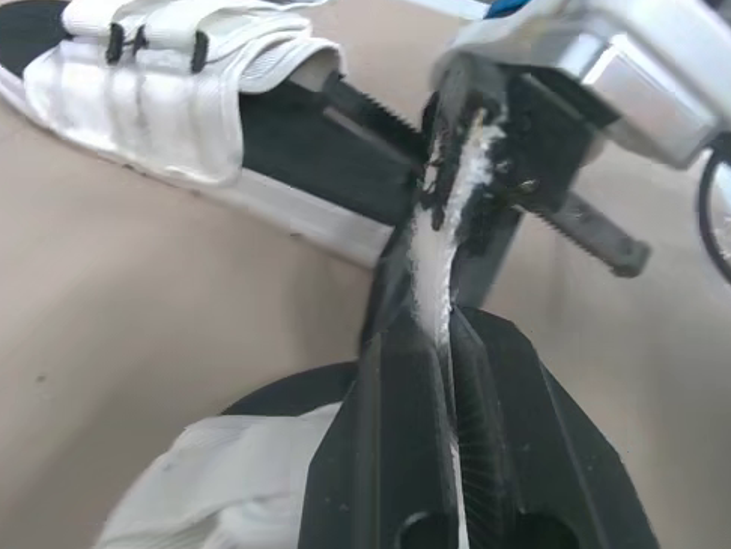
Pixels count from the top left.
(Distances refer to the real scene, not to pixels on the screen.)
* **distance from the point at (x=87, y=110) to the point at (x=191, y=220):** 6.3 cm
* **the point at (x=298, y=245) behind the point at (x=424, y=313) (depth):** 18.2 cm
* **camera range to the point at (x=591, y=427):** 6.6 cm
